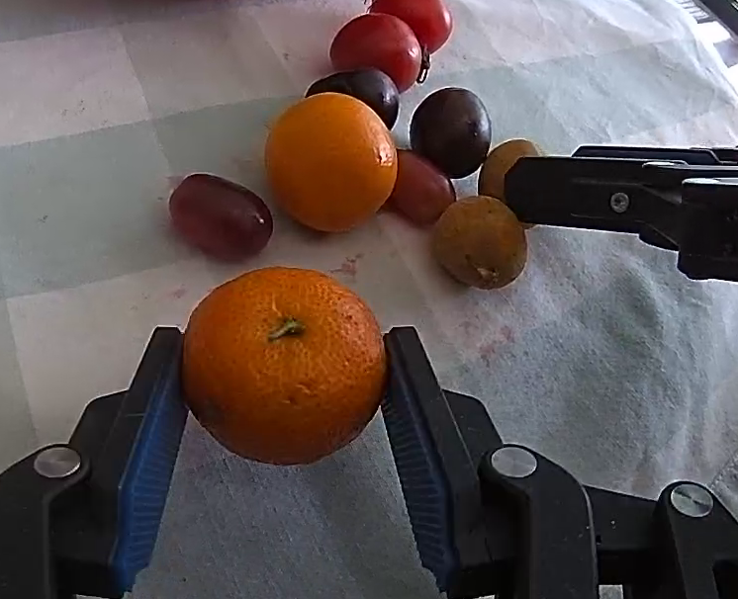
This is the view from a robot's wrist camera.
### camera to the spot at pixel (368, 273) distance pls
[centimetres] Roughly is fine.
about 18 cm

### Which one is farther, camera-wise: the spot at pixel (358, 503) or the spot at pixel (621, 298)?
the spot at pixel (621, 298)

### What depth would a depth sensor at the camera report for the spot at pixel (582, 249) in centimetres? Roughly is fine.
about 21 cm

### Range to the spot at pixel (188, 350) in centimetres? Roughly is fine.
about 11 cm

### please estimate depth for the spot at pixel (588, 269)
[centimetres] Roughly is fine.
about 21 cm

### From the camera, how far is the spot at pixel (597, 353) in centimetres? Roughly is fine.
about 19 cm

